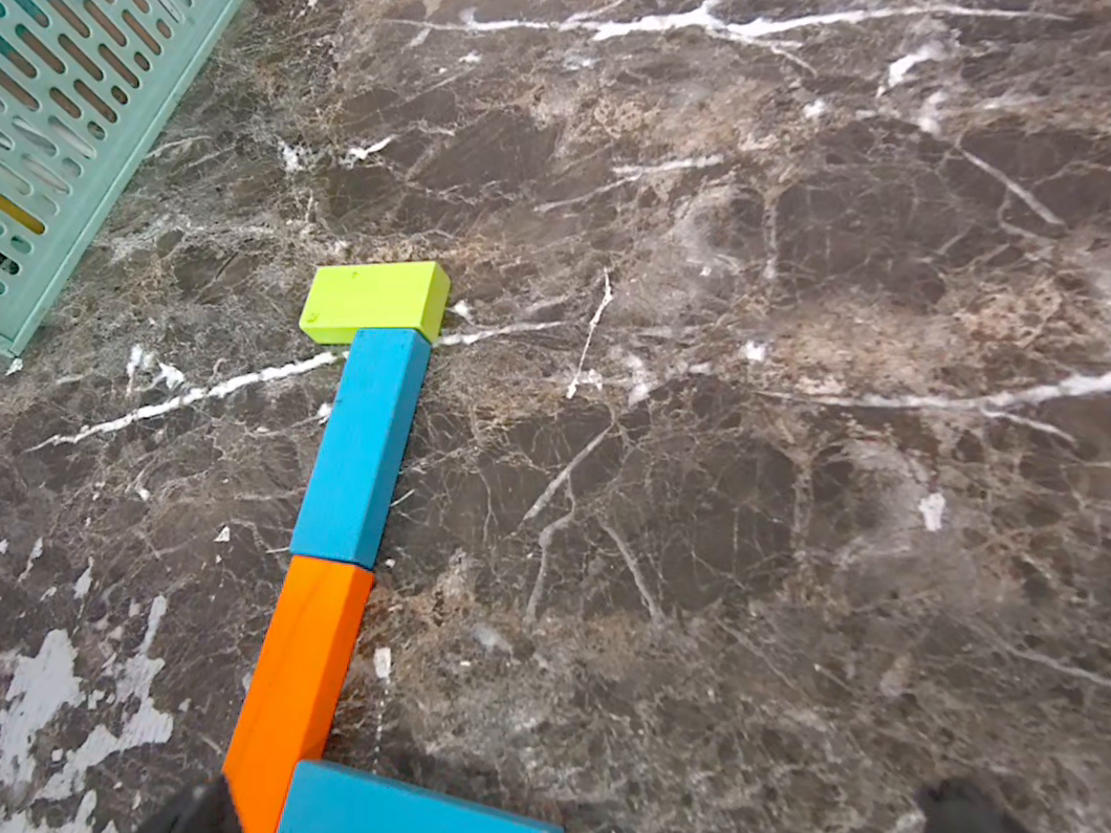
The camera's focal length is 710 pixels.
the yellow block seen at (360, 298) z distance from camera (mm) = 302
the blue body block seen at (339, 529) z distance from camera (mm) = 261
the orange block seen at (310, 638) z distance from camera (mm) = 248
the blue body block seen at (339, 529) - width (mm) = 33
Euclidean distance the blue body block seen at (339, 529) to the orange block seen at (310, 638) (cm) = 3.7
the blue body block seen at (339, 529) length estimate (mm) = 89
